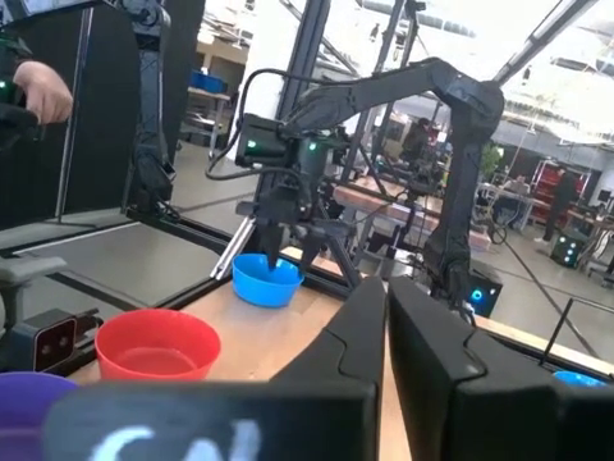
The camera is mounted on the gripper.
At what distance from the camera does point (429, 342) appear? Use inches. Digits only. 2.7
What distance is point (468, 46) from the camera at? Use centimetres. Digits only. 406.1
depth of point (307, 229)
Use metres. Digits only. 0.624
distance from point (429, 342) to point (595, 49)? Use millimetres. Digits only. 5186
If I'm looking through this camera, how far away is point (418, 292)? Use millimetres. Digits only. 91
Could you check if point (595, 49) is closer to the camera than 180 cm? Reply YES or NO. NO
